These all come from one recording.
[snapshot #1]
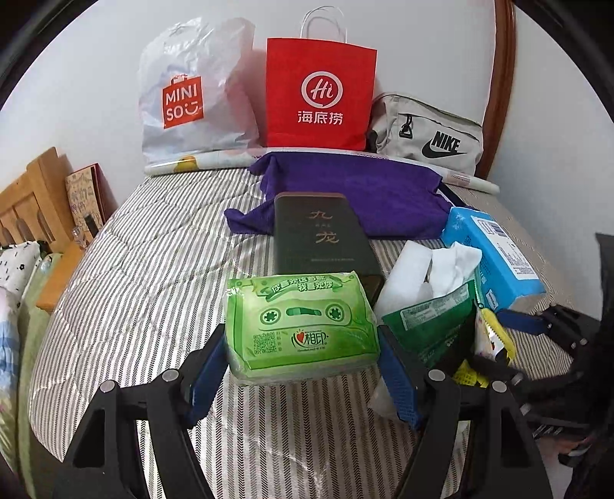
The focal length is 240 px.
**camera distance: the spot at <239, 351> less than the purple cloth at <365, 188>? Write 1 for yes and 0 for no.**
1

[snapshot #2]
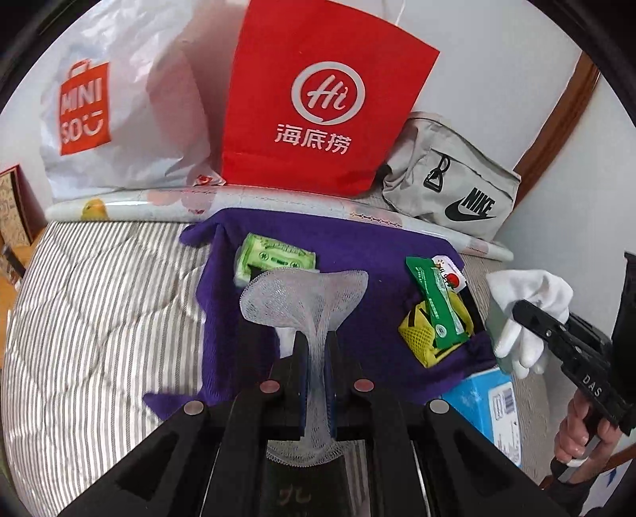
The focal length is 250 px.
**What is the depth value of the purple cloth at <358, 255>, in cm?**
29.9 cm

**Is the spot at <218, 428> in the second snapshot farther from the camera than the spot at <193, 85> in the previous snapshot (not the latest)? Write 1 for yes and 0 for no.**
0

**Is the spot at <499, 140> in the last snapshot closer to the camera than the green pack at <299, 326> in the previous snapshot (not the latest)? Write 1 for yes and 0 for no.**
0

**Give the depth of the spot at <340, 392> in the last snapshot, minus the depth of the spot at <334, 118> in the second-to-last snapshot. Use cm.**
-35.6 cm

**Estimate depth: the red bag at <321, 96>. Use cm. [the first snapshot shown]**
39.3 cm

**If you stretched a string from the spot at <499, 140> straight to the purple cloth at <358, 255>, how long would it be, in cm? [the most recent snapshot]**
51.6 cm

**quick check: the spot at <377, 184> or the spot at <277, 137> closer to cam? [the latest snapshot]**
The spot at <277, 137>

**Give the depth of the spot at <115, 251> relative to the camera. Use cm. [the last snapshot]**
20.9 cm

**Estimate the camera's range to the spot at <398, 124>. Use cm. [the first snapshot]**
44.4 cm

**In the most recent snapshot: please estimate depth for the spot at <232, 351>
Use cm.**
17.5 cm

